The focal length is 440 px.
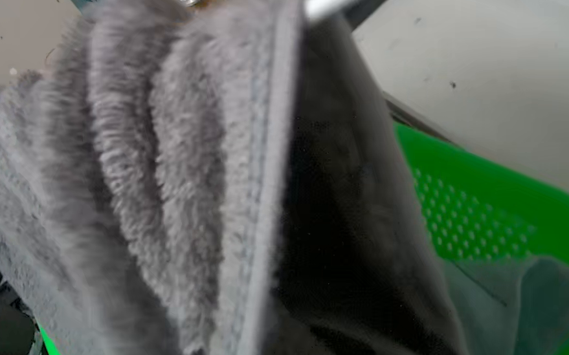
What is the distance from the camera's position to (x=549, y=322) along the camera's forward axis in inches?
9.89

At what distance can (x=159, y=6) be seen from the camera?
87 mm

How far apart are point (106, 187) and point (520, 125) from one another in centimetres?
37.1

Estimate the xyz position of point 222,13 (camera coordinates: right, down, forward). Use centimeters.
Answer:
(-1.2, -2.9, 7.8)

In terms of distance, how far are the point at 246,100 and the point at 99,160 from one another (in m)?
0.036

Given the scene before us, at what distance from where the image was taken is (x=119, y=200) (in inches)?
3.40

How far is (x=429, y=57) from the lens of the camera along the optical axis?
17.71 inches

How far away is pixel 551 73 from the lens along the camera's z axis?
1.285 ft

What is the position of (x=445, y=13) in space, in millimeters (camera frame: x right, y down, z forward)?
(167, -164, 470)

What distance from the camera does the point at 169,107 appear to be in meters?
0.081

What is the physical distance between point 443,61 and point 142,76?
411mm

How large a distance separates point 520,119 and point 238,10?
0.364m

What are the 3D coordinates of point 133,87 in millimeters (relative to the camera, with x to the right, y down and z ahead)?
(-31, -17, 84)

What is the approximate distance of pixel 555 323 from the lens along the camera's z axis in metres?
0.250

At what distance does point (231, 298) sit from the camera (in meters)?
0.076

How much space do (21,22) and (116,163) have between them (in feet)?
1.965

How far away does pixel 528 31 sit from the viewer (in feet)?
1.382
